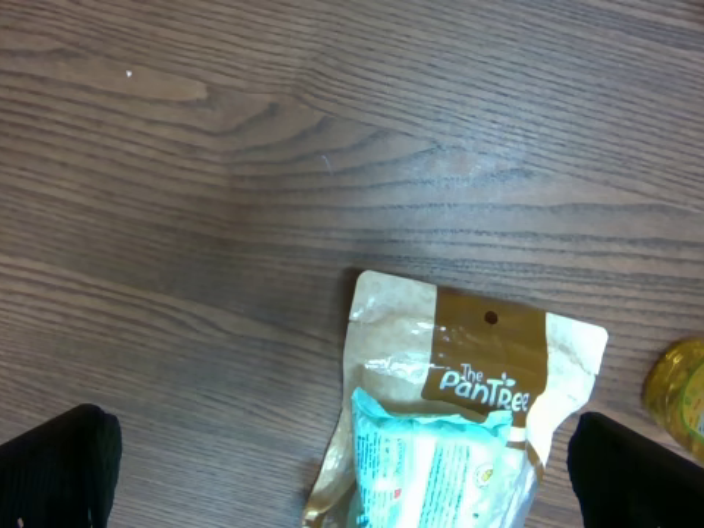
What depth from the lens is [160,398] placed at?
0.936 ft

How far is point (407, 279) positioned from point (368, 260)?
29 mm

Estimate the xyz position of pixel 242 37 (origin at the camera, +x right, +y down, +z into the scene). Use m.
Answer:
(-0.059, -0.123, 0.256)

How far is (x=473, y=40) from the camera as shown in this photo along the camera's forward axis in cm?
25.8

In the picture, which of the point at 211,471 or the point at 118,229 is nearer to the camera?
the point at 118,229

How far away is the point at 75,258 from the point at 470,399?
0.770ft

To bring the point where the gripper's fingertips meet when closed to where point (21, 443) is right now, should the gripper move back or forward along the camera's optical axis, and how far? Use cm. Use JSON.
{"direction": "back", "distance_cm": 2.3}

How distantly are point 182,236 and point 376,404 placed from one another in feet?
0.468

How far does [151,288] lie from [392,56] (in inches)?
7.43

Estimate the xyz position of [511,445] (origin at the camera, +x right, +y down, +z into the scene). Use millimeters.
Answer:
(81, 93, 246)

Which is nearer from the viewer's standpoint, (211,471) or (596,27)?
(596,27)

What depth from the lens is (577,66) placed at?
10.25 inches

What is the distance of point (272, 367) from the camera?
283 millimetres

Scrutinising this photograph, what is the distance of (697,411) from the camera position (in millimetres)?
245

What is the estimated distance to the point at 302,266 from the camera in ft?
0.900

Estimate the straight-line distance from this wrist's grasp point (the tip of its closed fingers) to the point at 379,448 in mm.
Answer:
147

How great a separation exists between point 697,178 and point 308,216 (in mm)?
219

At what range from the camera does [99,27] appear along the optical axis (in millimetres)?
255

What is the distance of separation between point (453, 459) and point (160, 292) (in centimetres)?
18.5

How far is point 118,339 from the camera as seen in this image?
28.0cm

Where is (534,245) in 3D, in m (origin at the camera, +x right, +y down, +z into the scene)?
(0.104, -0.010, 0.274)

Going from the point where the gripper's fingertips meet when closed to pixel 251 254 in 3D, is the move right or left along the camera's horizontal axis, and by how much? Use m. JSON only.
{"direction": "left", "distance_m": 0.054}

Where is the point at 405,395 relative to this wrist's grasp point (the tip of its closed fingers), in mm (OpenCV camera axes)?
(31, 33, 149)

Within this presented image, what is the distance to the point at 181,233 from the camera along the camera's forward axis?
0.271 meters
